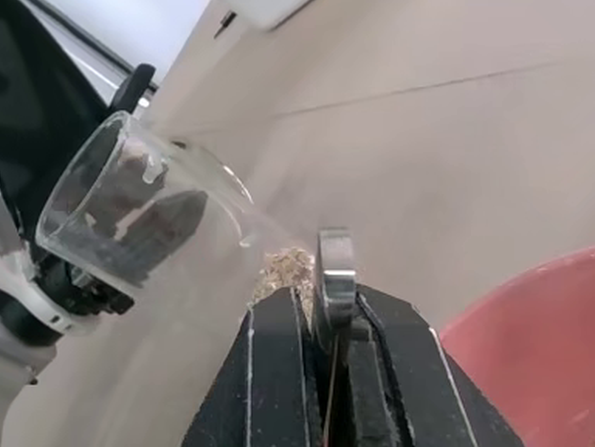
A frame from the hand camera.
For this image, determine the depth of point <594, 273>. Give it in centimeters. No need to be exact. Leave out the unit.
14
Answer this for the image: point <327, 135> closer to the camera than point <34, 64>?
Yes
Please report the distance between the lens and point <109, 131>. Give it in centimeters. No need to be exact. Leave out the unit.
27
